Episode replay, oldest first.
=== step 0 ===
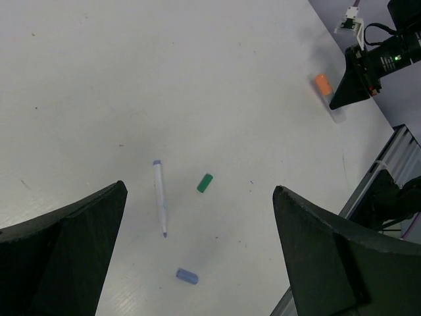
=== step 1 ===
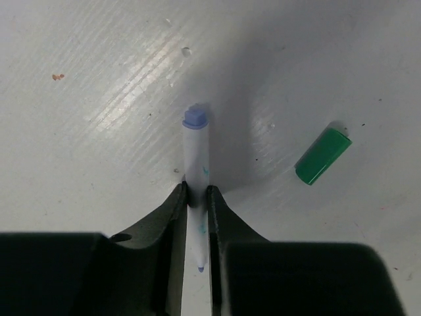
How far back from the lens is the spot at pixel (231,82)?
12.2 centimeters.
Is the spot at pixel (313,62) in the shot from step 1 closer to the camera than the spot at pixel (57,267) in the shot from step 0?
No.
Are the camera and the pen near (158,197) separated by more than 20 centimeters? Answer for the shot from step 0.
Yes.
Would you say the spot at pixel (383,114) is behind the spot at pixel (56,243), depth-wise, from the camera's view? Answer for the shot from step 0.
Yes.
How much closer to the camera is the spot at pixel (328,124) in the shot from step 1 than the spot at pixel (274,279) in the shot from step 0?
30.3 centimeters.
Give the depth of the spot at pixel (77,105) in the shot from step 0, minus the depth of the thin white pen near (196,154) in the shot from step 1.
22.8 centimeters.
